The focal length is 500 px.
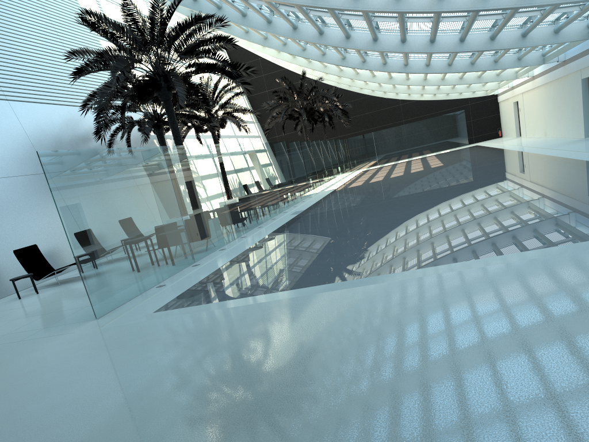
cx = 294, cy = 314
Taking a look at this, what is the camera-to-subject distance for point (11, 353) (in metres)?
7.20

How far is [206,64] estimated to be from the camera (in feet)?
47.0

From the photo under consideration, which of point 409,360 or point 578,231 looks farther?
point 578,231

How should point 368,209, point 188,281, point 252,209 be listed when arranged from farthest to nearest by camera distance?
1. point 252,209
2. point 368,209
3. point 188,281

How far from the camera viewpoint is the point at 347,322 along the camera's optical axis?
5139mm

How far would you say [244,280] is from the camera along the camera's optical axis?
862 cm

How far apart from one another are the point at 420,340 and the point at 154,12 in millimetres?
12241

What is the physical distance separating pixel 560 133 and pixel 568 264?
882 inches

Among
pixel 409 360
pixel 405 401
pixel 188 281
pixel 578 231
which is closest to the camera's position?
pixel 405 401

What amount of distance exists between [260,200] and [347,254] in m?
9.03

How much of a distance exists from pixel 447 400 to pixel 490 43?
679 inches

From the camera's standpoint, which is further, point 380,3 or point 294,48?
point 294,48

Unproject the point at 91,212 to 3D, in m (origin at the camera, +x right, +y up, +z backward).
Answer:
(-3.37, 1.69, -8.33)

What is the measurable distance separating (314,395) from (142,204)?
7450mm

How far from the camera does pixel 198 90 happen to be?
50.8ft

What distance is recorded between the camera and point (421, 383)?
3.51m

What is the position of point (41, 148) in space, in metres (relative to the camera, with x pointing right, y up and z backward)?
(-8.63, 5.67, -17.11)

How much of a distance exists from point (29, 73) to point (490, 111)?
33.3m

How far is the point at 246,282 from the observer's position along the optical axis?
332 inches

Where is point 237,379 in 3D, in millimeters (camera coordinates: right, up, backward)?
(-495, -563, -4338)

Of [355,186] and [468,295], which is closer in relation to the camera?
[468,295]

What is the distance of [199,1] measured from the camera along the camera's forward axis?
59.2 feet

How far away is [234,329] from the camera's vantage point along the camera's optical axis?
5.80 m
